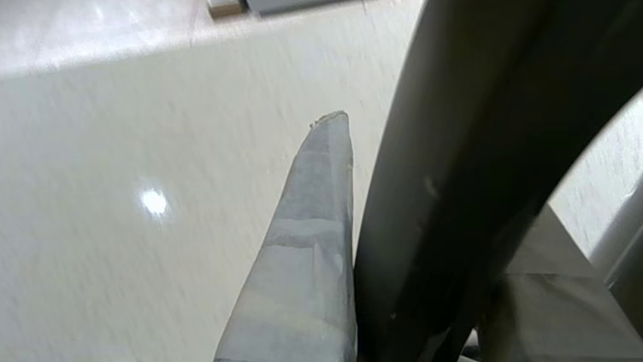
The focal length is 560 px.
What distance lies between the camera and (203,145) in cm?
48.5

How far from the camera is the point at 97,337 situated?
0.396m

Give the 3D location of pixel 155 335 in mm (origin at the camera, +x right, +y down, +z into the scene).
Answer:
(-112, 105, 387)

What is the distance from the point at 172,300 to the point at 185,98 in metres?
0.204

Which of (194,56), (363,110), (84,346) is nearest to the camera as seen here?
(84,346)

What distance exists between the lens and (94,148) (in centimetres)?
50.9

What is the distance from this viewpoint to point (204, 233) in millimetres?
429

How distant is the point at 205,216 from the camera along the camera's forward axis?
17.30 inches

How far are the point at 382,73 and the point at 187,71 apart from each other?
0.193 m

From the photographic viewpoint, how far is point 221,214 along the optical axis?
1.431ft

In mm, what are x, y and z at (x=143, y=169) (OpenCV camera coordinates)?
(-151, -10, 482)

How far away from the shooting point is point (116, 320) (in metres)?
0.400

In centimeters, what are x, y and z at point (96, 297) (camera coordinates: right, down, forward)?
(-16.3, 8.5, 41.5)

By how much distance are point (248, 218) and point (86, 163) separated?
0.174 metres

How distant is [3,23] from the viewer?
95.21 inches

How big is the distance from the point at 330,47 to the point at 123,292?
28.0 cm

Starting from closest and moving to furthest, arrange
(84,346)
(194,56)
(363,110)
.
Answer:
(84,346) → (363,110) → (194,56)

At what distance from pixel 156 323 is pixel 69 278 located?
89 mm

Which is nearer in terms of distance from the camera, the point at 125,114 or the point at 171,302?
the point at 171,302

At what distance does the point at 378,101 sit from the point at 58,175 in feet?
0.941

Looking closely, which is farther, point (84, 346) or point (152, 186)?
point (152, 186)

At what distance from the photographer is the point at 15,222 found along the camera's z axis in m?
0.476
